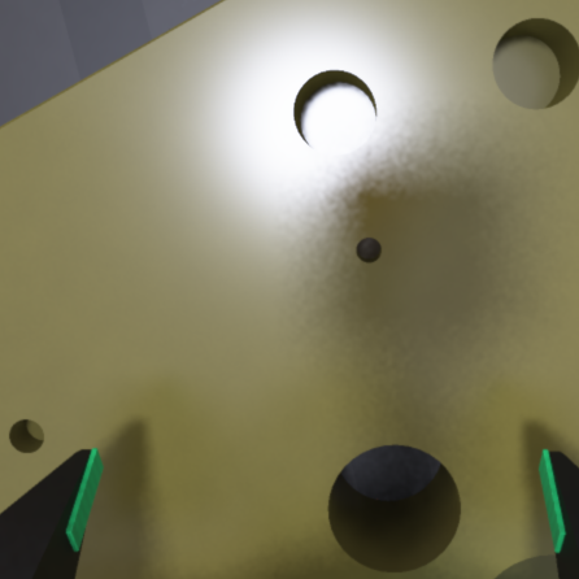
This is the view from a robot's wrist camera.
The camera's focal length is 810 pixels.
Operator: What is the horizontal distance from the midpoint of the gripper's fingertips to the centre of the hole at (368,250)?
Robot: 3.1 centimeters
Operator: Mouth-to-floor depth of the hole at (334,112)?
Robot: 1.7 centimeters
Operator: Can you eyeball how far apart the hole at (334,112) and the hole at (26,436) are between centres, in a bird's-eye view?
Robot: 7.9 centimeters
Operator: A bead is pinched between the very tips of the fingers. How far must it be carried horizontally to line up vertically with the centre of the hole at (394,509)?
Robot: 2.1 centimeters
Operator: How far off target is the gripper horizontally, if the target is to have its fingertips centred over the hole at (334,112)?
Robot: 5.3 centimeters
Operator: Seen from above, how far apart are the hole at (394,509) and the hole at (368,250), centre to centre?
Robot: 4.7 centimeters
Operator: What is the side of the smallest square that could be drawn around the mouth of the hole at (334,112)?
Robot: 1.4 centimeters
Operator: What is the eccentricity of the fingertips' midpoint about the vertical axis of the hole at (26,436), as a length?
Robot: 5.4 centimeters
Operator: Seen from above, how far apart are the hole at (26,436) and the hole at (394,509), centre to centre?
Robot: 6.7 centimeters
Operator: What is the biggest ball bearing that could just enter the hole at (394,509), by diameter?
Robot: 2.4 centimeters
